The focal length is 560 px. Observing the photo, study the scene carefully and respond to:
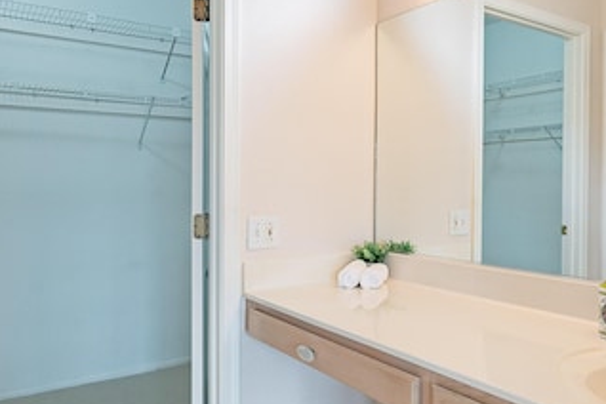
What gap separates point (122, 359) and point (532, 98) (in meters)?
3.04

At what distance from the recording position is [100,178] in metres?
3.64

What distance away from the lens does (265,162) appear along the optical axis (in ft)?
6.72

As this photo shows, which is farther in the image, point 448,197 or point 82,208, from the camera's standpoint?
point 82,208

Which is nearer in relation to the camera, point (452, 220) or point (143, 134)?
point (452, 220)

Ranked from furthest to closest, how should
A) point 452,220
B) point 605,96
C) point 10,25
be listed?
point 10,25 → point 452,220 → point 605,96

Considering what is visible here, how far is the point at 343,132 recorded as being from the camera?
2207 mm

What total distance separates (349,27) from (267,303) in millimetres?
1123

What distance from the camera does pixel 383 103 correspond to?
2.23 m

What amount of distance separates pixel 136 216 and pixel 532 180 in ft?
8.86

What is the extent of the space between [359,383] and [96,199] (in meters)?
2.61

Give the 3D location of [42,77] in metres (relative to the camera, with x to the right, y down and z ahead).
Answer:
(-1.41, -0.71, 3.43)

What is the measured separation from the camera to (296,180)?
2.11m

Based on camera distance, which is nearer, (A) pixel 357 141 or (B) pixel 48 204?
(A) pixel 357 141

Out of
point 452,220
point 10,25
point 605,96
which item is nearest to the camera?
point 605,96

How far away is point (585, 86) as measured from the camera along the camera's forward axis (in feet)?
4.84

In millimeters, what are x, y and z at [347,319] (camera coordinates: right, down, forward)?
(139, 333, 1606)

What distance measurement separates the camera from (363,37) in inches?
88.5

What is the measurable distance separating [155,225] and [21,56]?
1.20m

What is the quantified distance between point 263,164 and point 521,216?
3.01 ft

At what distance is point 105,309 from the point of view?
368cm

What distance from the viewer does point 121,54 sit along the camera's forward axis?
363 cm

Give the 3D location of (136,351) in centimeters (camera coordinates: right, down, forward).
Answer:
(-100, 93, 378)
